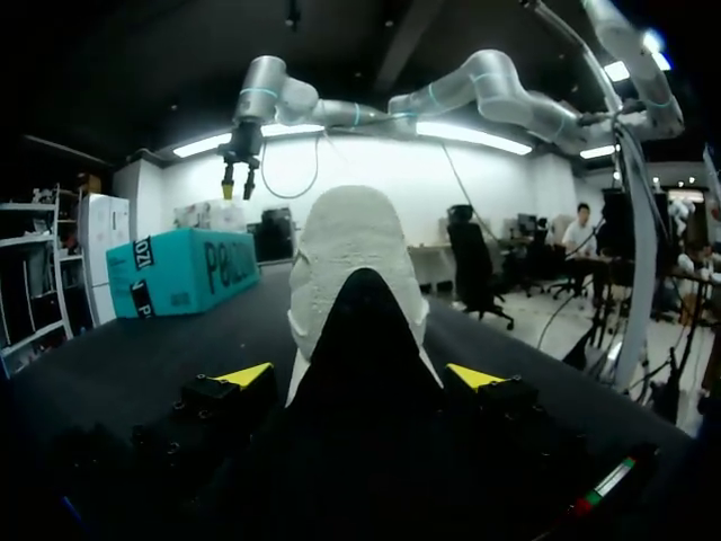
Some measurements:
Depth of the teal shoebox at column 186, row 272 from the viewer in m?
0.34
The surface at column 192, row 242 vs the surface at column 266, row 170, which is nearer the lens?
surface at column 192, row 242
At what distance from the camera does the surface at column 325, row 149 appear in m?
2.98
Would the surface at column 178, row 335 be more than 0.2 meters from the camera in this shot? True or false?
True
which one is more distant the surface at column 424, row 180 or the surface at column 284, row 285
surface at column 424, row 180
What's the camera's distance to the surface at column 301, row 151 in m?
2.93
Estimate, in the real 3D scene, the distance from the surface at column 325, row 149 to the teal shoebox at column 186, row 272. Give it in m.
3.19
